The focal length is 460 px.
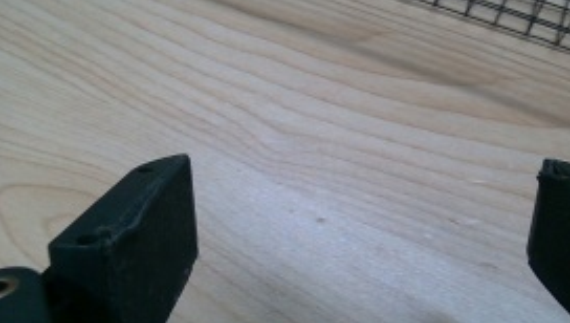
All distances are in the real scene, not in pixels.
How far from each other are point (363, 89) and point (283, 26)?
1.84 inches

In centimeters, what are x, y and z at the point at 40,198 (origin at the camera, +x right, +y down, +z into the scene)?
(-7.5, 1.1, 14.8)

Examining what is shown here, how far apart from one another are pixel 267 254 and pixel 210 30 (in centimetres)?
10.2

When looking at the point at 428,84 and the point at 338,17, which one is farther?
the point at 338,17

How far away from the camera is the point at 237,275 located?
0.129 meters

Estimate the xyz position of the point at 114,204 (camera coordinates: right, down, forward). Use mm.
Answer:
(-27, 7, 76)

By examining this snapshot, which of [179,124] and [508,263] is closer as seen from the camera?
[508,263]

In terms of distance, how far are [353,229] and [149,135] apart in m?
0.077

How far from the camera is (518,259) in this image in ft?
0.417

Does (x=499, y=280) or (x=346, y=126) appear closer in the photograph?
(x=499, y=280)

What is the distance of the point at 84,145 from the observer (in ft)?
0.520

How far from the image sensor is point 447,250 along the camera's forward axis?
130mm

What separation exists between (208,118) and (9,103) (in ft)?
0.238

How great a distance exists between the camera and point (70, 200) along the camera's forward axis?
0.482 feet

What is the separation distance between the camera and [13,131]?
0.537ft

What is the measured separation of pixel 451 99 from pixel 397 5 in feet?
0.185

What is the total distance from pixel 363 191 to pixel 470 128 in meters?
0.047

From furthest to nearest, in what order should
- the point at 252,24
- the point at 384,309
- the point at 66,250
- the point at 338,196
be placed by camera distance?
the point at 252,24
the point at 338,196
the point at 384,309
the point at 66,250

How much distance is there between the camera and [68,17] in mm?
198

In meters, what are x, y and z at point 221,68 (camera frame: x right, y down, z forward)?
(-0.024, -0.036, 0.177)

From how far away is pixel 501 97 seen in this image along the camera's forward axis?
6.38 inches

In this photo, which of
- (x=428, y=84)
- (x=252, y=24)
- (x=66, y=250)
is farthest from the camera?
(x=252, y=24)

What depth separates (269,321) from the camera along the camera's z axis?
0.398ft
